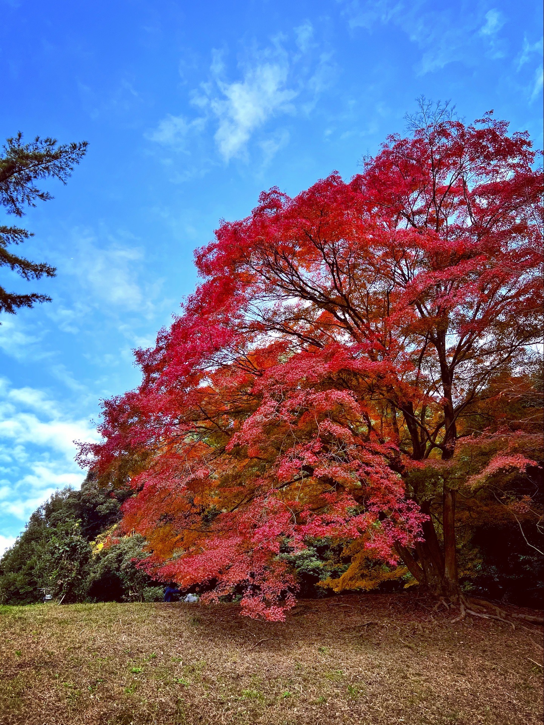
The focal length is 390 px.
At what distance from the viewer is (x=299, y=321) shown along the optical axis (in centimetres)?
894

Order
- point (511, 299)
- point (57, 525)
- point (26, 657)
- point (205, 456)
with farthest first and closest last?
point (57, 525) > point (205, 456) > point (511, 299) > point (26, 657)

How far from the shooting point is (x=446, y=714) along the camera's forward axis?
4.80 m

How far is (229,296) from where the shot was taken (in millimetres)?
8555

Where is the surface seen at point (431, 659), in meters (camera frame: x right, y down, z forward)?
(2.47, 4.60, 6.10)

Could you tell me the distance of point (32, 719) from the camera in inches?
161

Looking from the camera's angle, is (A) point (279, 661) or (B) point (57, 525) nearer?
(A) point (279, 661)

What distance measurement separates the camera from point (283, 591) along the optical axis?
11.7 meters

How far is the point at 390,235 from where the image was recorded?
7551 mm

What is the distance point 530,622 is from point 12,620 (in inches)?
387

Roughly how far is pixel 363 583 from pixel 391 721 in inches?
236

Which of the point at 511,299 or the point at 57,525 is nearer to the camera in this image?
the point at 511,299

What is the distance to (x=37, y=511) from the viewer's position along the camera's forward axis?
19859 mm

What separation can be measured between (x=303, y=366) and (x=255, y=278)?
8.31 feet

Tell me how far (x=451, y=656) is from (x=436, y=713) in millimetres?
1669

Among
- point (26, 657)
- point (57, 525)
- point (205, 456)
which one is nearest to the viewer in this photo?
point (26, 657)

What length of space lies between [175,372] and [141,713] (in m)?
4.85

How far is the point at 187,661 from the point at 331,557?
7.00 meters

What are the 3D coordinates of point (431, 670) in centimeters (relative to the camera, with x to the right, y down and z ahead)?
(231, 448, 573)

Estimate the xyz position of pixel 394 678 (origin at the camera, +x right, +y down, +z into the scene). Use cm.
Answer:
(170, 440, 549)

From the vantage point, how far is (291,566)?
11930 mm

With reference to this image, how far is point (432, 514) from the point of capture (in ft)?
32.1

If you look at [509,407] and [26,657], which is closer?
[26,657]
